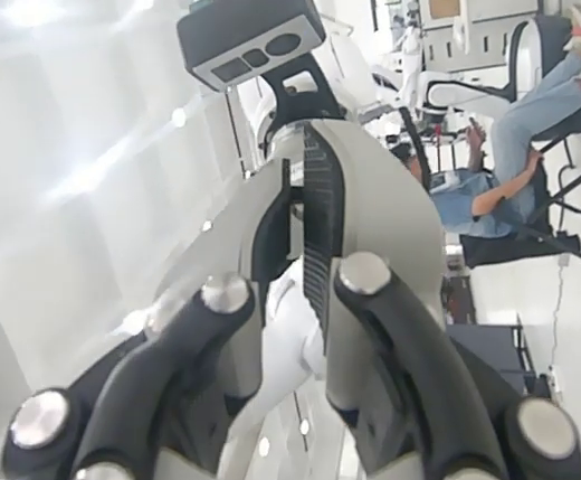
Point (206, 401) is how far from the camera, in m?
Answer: Around 0.089 m.
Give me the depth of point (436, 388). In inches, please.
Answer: Around 3.0 in.
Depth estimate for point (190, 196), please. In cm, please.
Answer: Around 668.5 cm.
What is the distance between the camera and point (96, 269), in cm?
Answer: Around 546.0 cm.
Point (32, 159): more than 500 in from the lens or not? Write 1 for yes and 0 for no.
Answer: 0
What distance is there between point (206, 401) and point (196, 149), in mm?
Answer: Around 6912 mm.
